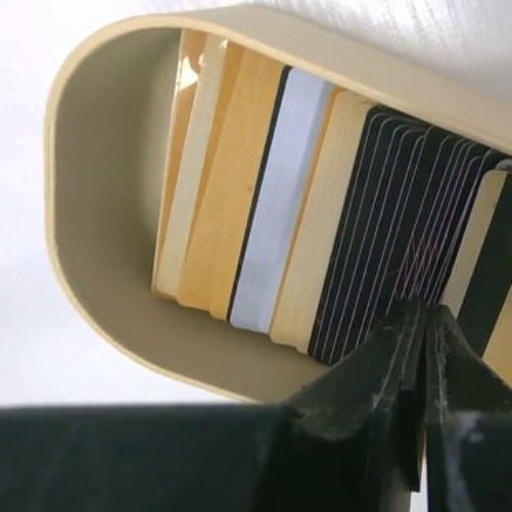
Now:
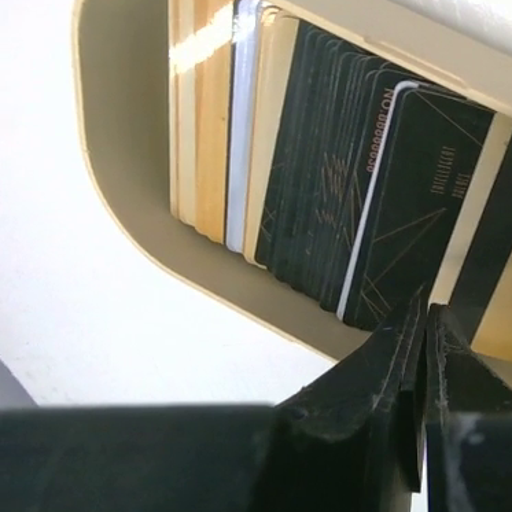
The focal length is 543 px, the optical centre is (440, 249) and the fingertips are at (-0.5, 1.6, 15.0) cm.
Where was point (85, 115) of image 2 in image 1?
[56, 210]
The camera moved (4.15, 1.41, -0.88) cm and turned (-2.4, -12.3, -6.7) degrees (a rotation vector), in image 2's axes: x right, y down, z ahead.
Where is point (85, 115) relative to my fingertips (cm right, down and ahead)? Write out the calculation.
In image 1: (56, 210)
Lens distortion: small
Without the rotation = (56, 210) rotated by (2.4, 12.3, 6.7) degrees = (216, 159)
Shift in x = 216 - 85 = 131 px
Pixels from centre = 216 - 440 = -224 px
Depth = (focal length * move right - pixels from centre * move ahead) / shift = (543 * 4.15 - (-224) * (-0.88)) / 131 = (2253.45 - 197.12) / 131 = 2056.33 / 131 = 15.7 cm
Right of the camera = (x - centre x) * depth / focal length = (85 - 440) * 15.7 / 543 = -10.3 cm
Down from the camera = (y - centre y) * depth / focal length = (115 - 249) * 15.7 / 543 = -3.9 cm
Offset = (right, down, depth) - fingertips = (-10.3, -3.9, 15.7) - (-0.5, 1.6, 15.0) = (-9.8, -5.5, 0.7) cm
Would closing now pinch that exact spot? no
